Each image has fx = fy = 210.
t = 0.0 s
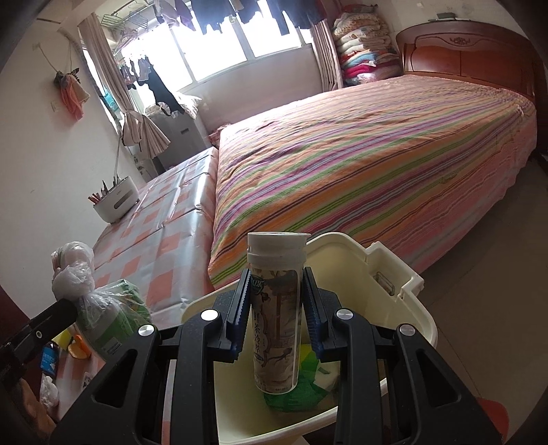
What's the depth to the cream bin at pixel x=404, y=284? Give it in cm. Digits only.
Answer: 15.4
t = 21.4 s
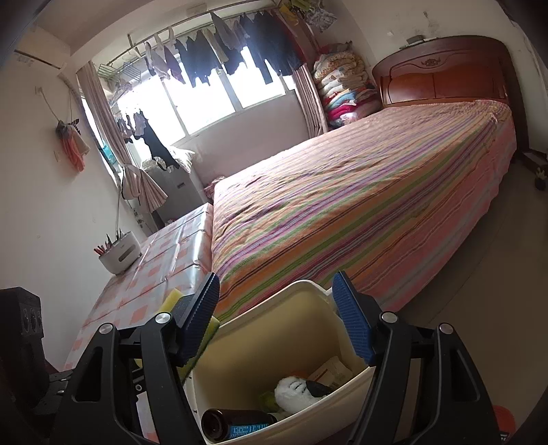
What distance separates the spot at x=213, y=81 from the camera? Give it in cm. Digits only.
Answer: 230.1
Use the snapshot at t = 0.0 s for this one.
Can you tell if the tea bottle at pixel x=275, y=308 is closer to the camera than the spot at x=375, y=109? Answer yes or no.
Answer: yes
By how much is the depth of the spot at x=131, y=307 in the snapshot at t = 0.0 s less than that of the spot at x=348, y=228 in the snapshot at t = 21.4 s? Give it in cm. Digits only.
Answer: 27.6
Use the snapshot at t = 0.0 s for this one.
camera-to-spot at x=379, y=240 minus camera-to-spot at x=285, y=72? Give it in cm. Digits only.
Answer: -186.8
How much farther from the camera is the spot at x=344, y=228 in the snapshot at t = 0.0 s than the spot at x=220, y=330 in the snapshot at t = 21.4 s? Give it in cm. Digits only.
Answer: 7.4
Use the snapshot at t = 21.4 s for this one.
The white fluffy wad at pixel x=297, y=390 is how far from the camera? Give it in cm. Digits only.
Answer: 17.8
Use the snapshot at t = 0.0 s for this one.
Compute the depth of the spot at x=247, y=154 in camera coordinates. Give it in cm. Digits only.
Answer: 59.0
